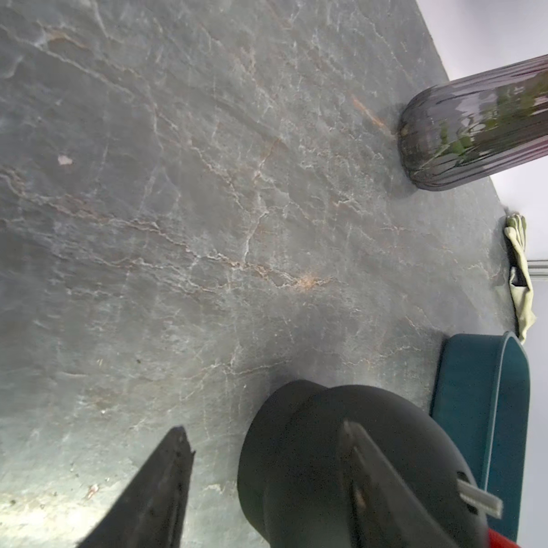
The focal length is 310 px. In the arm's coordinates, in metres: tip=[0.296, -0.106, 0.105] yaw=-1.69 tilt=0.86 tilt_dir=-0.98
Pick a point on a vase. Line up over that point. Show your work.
Vase: pixel (485, 122)
Where the gripper would land: (147, 379)
Gap right in the image ≈ 0.275 m
Gap up in the image ≈ 0.186 m
Image right, in the arm's axes = (cos(yaw), sin(yaw)) = (cos(-1.69), sin(-1.69)) = (-0.119, -0.993)
Image up, in the arm's axes = (-sin(yaw), cos(yaw)) = (0.993, -0.119)
Move = gap right × image right + gap up × image up = 0.275 × (-0.119, -0.993) + 0.186 × (0.993, -0.119) = (0.152, -0.295) m
New position = tip + move = (0.296, -0.106) + (0.152, -0.295) = (0.448, -0.401) m
Length of the move = √(0.152² + (-0.295)²) = 0.332 m
Lined up before the move (within 0.02 m)? 0.332 ≥ 0.02, so no
